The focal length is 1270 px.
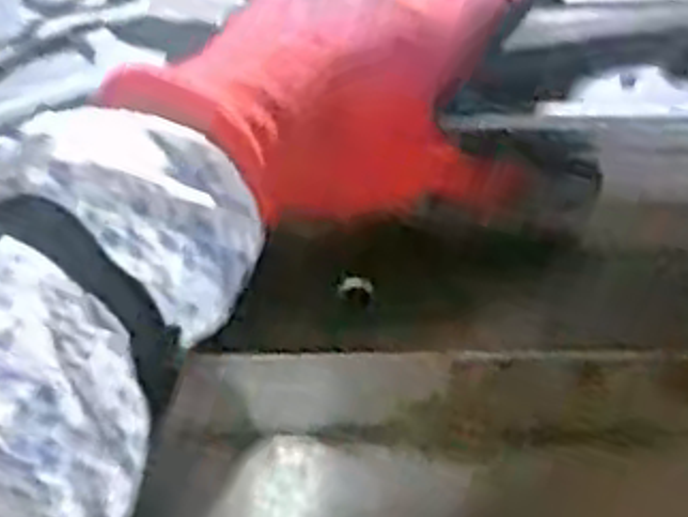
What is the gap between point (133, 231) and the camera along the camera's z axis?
0.337 meters

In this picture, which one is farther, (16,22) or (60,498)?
(16,22)

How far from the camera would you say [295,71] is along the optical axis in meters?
0.394

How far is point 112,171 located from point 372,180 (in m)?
0.106

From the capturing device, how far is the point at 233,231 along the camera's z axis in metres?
0.358

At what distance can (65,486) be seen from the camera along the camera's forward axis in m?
0.305

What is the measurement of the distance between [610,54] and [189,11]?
16.9 centimetres

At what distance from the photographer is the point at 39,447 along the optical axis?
0.296 meters

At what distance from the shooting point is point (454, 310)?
0.471 m

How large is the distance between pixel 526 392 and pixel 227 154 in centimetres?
15.1

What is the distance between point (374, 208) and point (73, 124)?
4.34 inches

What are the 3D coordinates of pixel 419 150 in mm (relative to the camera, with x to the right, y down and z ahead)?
(25, -36, 419)

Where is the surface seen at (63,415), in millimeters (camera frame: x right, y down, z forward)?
(-65, 36, 302)

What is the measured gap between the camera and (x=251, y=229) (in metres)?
0.363

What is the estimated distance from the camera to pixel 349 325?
467mm

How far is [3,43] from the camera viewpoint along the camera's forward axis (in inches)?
19.66

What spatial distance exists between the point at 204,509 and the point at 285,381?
0.478 ft

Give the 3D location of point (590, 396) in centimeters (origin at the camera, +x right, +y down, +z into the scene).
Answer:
(8.6, 4.8, 45.2)

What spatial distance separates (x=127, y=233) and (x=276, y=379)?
0.453 feet
